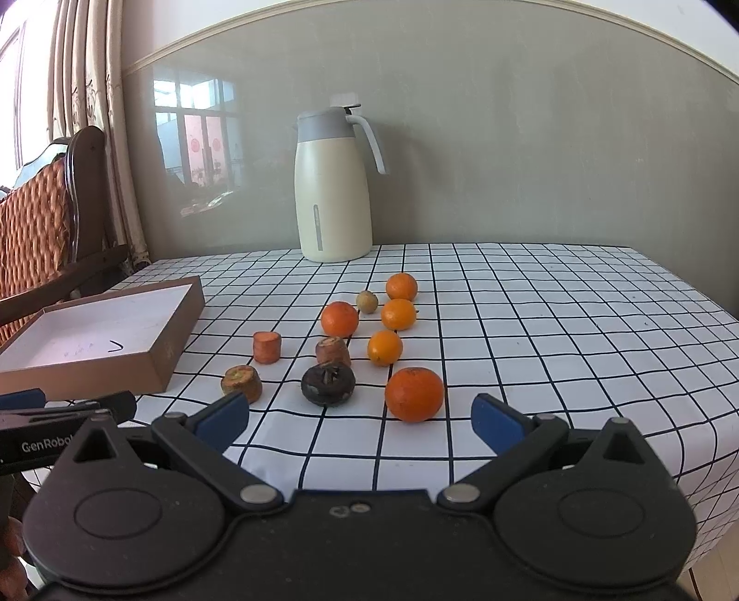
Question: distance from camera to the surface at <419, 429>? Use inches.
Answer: approximately 9.2 inches

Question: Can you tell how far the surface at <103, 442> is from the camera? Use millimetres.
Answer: approximately 66 millimetres

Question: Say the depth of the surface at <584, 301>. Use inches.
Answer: approximately 15.2 inches

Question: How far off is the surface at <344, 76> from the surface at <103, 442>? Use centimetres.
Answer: approximately 72.0 centimetres

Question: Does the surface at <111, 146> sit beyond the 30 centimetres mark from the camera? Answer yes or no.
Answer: yes

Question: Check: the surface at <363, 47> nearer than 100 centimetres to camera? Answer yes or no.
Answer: yes

